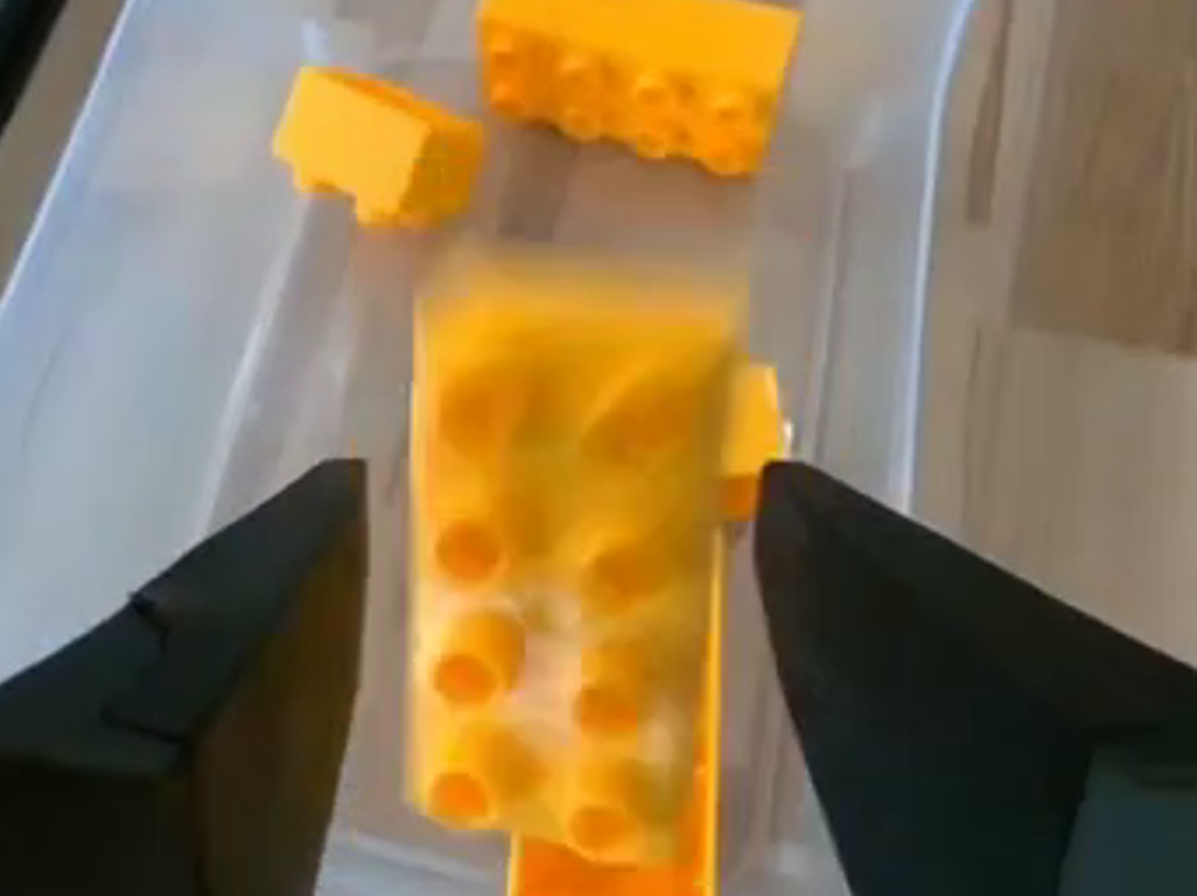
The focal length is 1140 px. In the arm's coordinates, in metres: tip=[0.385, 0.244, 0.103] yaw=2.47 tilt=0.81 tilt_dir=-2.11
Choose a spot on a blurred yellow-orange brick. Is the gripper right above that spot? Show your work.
Blurred yellow-orange brick: pixel (561, 572)
Spot straight below the gripper: (584, 534)
Offset right in the picture ≈ -0.003 m
Offset up in the picture ≈ -0.003 m
Picture right, in the arm's axes = (cos(yaw), sin(yaw)) = (cos(2.47), sin(2.47)) = (-0.783, 0.622)
Picture up, in the arm's axes = (-sin(yaw), cos(yaw)) = (-0.622, -0.783)
Move = offset right · picture right + offset up · picture up = -0.003 · (-0.783, 0.622) + (-0.003) · (-0.622, -0.783) = (0.004, 0.000) m
Target = tip + move = (0.385, 0.244) + (0.004, 0.000) = (0.389, 0.244) m
Length of the move = √(0.004² + 0.000²) = 0.004 m
Lined up (within 0.02 m)? 0.004 < 0.02, so yes
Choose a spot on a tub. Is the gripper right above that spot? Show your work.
Tub: pixel (50, 439)
Spot straight below the gripper: (584, 534)
Offset right in the picture ≈ -0.119 m
Offset up in the picture ≈ 0.053 m
Picture right, in the arm's axes = (cos(yaw), sin(yaw)) = (cos(2.47), sin(2.47)) = (-0.783, 0.622)
Picture up, in the arm's axes = (-sin(yaw), cos(yaw)) = (-0.622, -0.783)
Move = offset right · picture right + offset up · picture up = -0.119 · (-0.783, 0.622) + 0.053 · (-0.622, -0.783) = (0.060, -0.116) m
Target = tip + move = (0.385, 0.244) + (0.060, -0.116) = (0.445, 0.128) m
Length of the move = √(0.060² + (-0.116)²) = 0.131 m
Lined up (within 0.02 m)? 0.131 ≥ 0.02, so no
